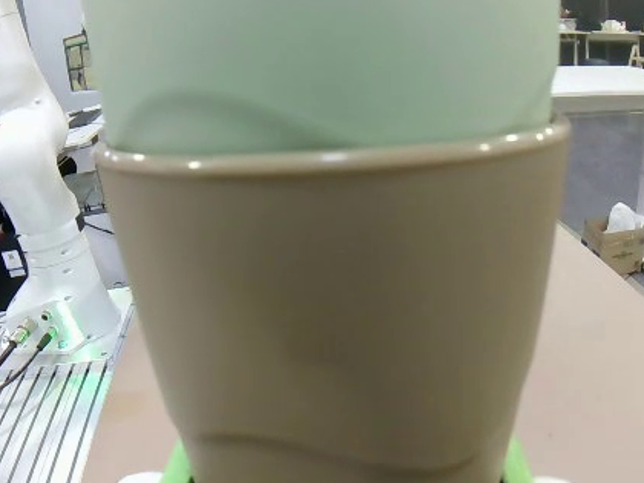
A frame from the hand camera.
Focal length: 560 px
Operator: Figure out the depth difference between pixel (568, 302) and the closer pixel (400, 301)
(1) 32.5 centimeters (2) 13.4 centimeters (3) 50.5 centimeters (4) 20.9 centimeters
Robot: (3) 50.5 centimeters
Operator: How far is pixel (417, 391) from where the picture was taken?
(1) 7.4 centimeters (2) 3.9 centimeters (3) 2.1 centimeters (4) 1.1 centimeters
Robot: (1) 7.4 centimeters
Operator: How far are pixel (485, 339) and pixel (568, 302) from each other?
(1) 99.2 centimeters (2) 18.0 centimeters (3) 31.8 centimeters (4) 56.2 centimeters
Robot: (4) 56.2 centimeters
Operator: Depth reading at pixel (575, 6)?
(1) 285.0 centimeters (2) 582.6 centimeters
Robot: (2) 582.6 centimeters
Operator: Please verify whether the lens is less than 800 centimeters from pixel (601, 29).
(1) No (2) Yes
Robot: (2) Yes
